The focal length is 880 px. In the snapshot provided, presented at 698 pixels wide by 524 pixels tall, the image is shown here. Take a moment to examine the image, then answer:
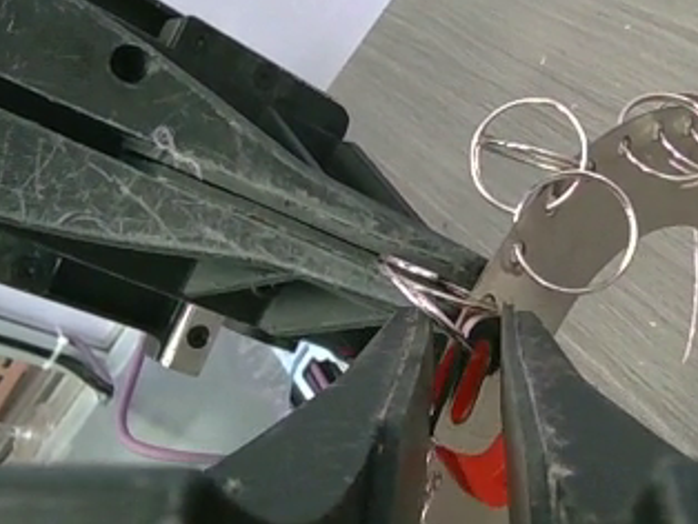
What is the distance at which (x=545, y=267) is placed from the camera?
157 mm

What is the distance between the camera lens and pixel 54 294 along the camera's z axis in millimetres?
204

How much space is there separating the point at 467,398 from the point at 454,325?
1.3cm

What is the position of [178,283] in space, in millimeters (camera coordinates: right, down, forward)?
(-38, 5, 205)

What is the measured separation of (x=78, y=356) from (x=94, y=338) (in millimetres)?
28

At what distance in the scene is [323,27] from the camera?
828 millimetres

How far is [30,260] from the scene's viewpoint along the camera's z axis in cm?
19.6

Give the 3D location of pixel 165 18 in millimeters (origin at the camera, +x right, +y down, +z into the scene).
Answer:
(-43, -58, 212)

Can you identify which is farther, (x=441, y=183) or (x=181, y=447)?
(x=181, y=447)

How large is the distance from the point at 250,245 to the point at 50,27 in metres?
0.056

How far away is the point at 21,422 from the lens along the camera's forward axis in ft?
3.248

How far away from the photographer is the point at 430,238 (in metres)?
0.159

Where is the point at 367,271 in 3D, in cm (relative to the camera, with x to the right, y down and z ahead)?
(0.4, 0.2, 16.0)

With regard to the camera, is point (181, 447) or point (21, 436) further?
point (21, 436)

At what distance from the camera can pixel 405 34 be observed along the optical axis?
29.77 inches

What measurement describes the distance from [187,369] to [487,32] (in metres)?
0.516

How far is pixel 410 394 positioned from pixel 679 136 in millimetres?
90

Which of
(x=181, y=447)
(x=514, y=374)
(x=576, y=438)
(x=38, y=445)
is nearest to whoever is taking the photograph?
(x=576, y=438)

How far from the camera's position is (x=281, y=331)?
21.4 cm

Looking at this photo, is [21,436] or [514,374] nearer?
[514,374]

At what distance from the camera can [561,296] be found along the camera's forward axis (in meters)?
0.158

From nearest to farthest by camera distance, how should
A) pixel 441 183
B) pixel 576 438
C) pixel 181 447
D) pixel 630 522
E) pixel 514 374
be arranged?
pixel 630 522 < pixel 576 438 < pixel 514 374 < pixel 441 183 < pixel 181 447

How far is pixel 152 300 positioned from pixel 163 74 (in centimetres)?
7.0
